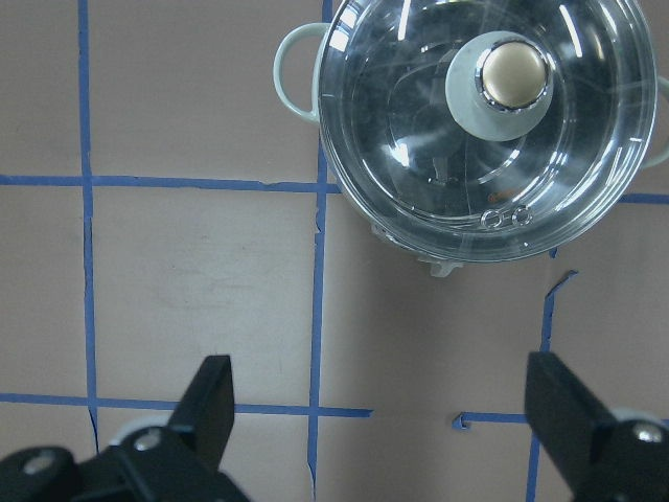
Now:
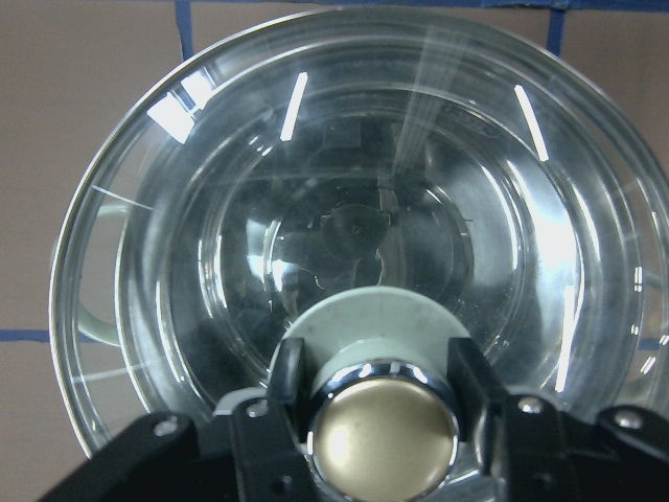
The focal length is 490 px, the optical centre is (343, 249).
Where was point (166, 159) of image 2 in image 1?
out of view
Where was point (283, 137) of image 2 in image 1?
out of view
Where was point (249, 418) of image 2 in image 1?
on the gripper
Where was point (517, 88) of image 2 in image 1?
out of view
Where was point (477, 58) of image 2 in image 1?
out of view
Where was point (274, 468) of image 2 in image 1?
on the gripper
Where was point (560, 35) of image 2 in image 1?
out of view
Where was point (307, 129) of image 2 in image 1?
out of view
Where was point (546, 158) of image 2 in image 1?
out of view
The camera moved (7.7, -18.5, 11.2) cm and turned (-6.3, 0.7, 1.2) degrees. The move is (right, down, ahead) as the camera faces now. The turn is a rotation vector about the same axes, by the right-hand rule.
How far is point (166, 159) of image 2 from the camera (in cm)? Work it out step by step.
Same point in image 1: out of view, so can't triangulate
Depth: about 20.0 cm
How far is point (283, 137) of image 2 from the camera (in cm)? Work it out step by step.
Same point in image 1: out of view, so can't triangulate
Depth: about 24.5 cm
